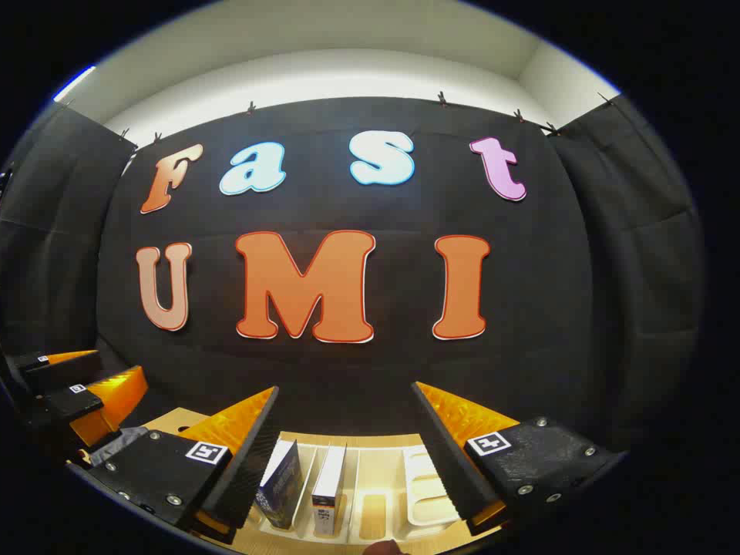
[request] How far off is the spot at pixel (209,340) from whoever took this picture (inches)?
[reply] Maybe 23.1 in.
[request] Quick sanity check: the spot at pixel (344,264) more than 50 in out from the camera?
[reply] No.
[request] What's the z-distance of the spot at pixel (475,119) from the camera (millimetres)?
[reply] About 658 mm from the camera.
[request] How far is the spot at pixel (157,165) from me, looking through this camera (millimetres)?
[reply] I'd say 612 mm.
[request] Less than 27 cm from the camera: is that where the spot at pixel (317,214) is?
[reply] No.
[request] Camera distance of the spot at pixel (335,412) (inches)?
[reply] Depth: 23.8 in.
